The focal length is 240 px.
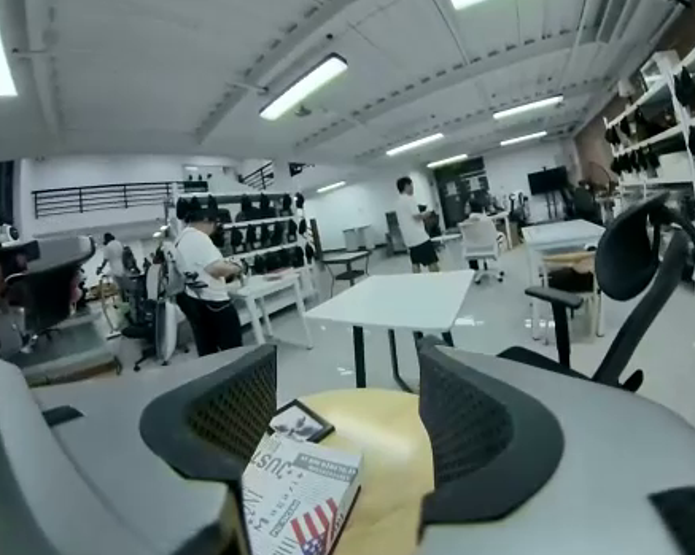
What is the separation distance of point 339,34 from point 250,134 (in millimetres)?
2355

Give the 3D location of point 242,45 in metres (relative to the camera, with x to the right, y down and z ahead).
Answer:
(-0.974, -2.011, 1.424)

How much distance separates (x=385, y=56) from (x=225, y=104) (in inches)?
77.88

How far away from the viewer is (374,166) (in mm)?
4838

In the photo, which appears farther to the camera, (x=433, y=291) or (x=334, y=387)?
(x=334, y=387)

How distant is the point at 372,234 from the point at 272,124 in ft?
9.699

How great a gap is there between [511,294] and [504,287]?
291mm

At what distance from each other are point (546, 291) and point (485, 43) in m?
2.903

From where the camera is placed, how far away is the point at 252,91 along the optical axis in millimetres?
1933

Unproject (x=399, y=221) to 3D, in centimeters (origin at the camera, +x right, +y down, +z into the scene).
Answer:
(72.1, -74.8, 317.2)

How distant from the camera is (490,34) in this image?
1516 millimetres

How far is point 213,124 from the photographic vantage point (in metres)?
2.452

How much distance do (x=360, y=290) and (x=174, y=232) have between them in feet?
8.442

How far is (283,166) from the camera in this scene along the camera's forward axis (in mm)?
4122

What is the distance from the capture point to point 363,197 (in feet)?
16.275

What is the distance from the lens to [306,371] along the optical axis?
214.4 centimetres

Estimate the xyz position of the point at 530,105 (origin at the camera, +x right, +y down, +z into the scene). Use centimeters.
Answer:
(295.8, -258.8, 261.8)

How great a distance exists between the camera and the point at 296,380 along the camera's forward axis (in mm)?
2024

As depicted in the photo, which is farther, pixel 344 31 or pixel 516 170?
pixel 516 170

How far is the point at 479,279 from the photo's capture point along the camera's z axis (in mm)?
3225

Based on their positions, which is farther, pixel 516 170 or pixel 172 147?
pixel 516 170

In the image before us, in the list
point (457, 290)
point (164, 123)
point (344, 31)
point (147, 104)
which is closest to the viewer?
point (457, 290)

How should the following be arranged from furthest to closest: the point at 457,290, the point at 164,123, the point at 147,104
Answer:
the point at 164,123
the point at 147,104
the point at 457,290
